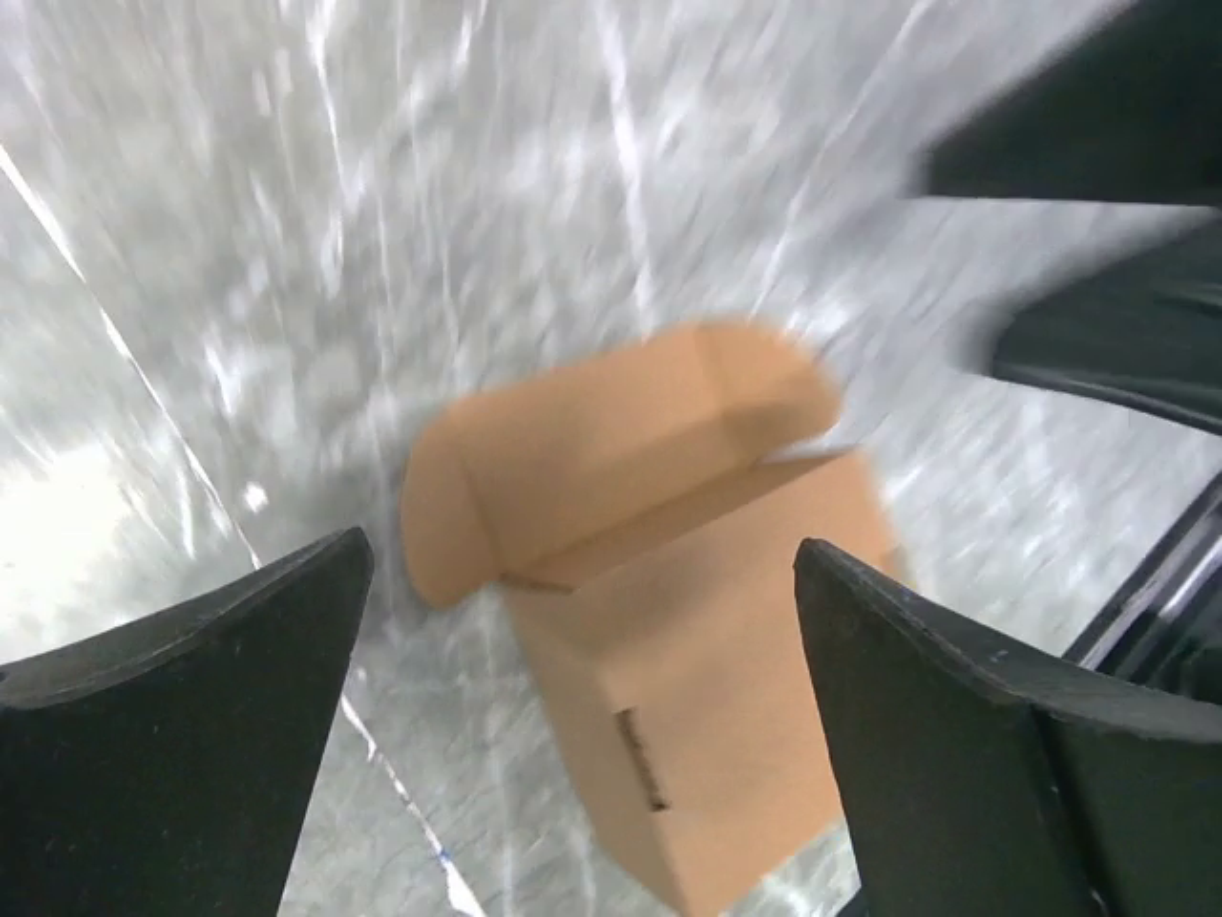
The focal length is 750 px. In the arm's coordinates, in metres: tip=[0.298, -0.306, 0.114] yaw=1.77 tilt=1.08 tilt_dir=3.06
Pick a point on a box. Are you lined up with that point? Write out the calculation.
Box: pixel (608, 488)
Spot straight below the gripper: (444, 553)
Offset right in the image ≈ 0.058 m
Offset up in the image ≈ 0.024 m
Image right, in the arm's axes = (cos(yaw), sin(yaw)) = (cos(1.77), sin(1.77)) = (-0.198, 0.980)
Image up, in the arm's axes = (-sin(yaw), cos(yaw)) = (-0.980, -0.198)
Move = offset right × image right + offset up × image up = 0.058 × (-0.198, 0.980) + 0.024 × (-0.980, -0.198) = (-0.035, 0.052) m
Goal = tip + move = (0.298, -0.306) + (-0.035, 0.052) = (0.263, -0.254) m
Length of the move = √((-0.035)² + 0.052²) = 0.063 m
Lined up (within 0.02 m)? 0.063 ≥ 0.02, so no
